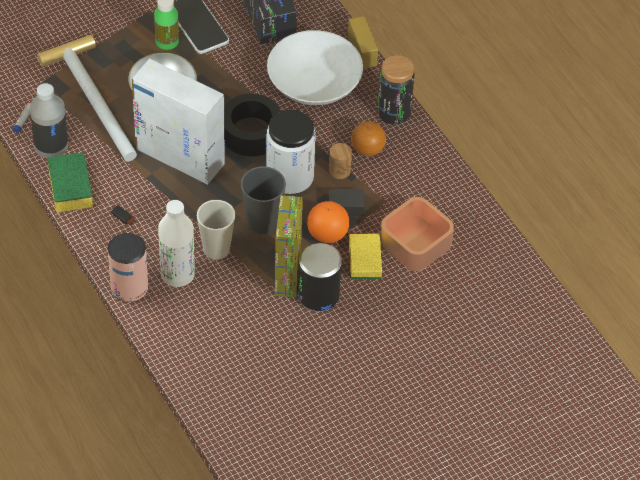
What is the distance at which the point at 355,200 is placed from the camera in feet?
13.335

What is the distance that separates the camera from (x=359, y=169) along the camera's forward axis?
13.591 ft

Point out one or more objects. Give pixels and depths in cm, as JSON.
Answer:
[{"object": "cup", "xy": [216, 228], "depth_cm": 401.3}, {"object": "bowl", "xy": [315, 67], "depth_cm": 428.5}]

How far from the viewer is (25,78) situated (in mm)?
4254

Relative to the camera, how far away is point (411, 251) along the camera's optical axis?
13.025 feet

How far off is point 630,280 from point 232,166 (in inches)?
45.99

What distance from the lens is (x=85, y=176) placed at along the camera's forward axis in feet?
13.354

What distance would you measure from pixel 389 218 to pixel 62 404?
1015mm

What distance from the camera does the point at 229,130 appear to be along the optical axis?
13.542 feet

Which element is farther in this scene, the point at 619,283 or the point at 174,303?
the point at 619,283

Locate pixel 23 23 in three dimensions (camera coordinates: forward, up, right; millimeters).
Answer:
(4339, 419, -574)

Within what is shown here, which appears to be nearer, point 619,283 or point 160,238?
point 160,238

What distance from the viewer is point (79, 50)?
168.44 inches

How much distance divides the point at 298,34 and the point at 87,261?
24.95 inches

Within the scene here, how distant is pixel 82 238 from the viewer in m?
4.030

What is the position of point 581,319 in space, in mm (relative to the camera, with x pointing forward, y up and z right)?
(3952, -140, 461)

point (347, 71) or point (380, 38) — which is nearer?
point (347, 71)

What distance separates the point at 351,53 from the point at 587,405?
0.862 m
